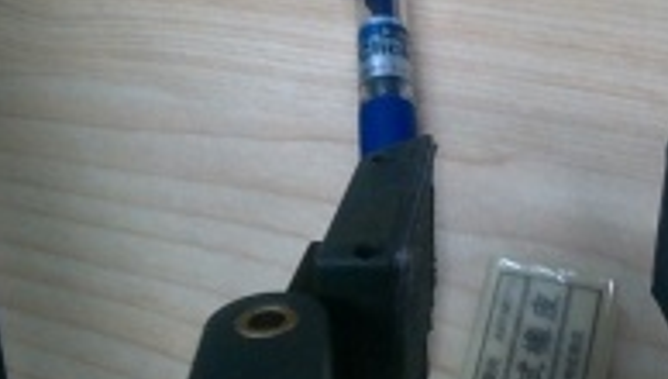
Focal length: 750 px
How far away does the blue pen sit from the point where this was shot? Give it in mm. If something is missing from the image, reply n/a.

That's 163 millimetres.

